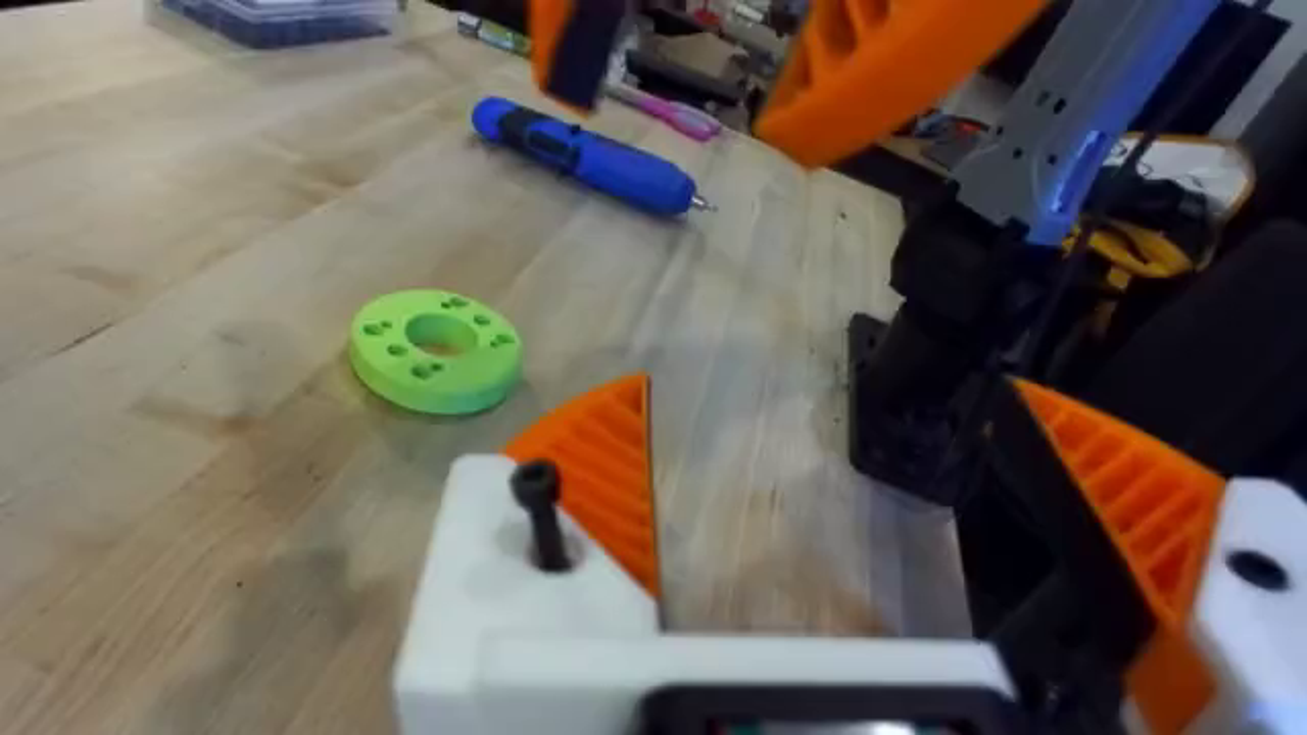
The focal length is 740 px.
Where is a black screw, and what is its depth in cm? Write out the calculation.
Position in the image: (542, 511)
Opposite edges: (531, 460), (548, 571)
Span in pixels = sqrt((548 - 531)^2 + (571 - 460)^2) = 112 px
Actual span ≈ 2.2 cm
Distance from the camera = focal length * actual span / span in pixels = 740 * 2.2 / 112 = 14.5 cm
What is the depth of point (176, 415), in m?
0.321
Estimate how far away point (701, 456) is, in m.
0.417
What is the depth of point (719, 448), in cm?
42.8
